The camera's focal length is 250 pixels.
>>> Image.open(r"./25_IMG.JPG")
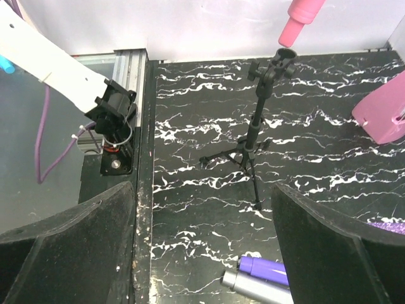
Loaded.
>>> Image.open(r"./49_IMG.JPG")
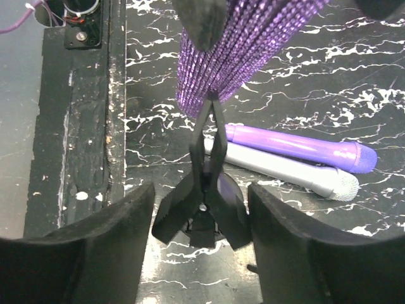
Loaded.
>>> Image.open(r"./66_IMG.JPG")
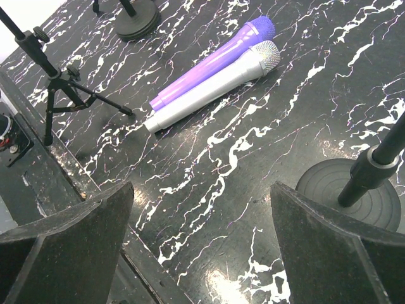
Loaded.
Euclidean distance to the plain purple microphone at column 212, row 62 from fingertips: 11.9 in
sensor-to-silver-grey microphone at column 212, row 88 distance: 15.1 in
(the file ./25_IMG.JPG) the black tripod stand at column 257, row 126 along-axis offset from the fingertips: 8.3 in
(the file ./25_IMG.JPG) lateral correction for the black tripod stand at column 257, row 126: right
